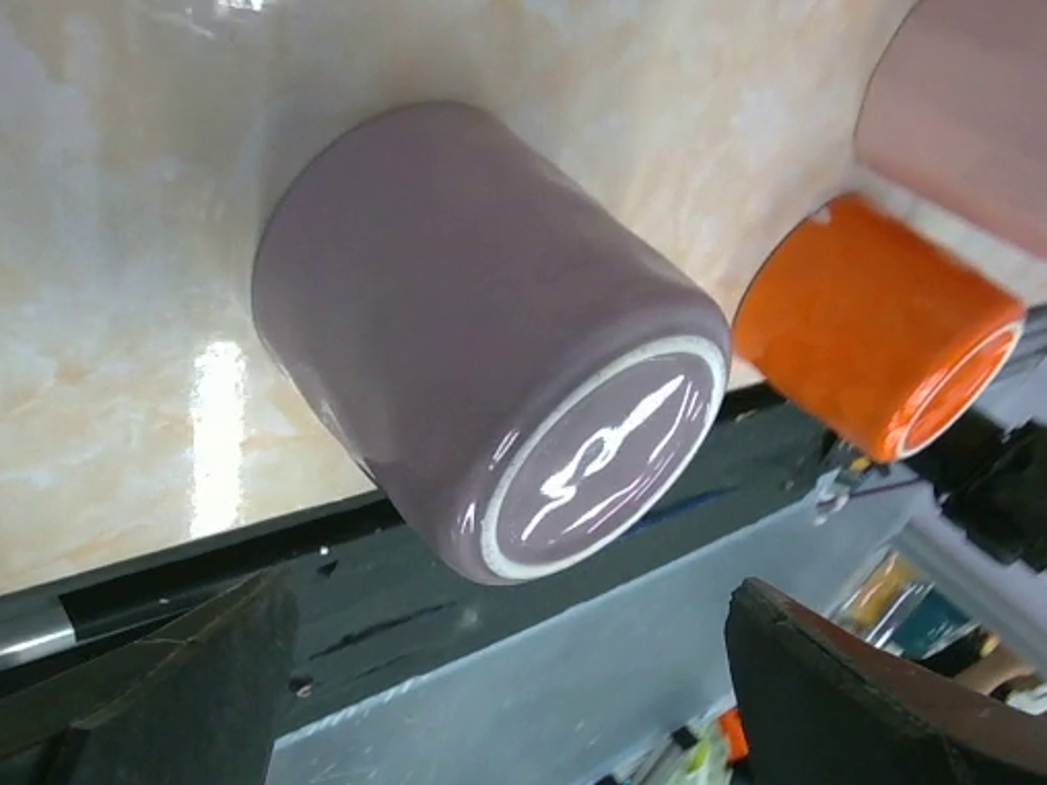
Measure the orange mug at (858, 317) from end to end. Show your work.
Real size ≈ 10.9 cm
Edge pixels: (773, 256), (974, 400)
Size in the image = √((974 − 773)² + (400 − 256)²) = 247 px
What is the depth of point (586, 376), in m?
0.15
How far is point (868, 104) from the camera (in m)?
0.30
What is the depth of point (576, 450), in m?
0.17
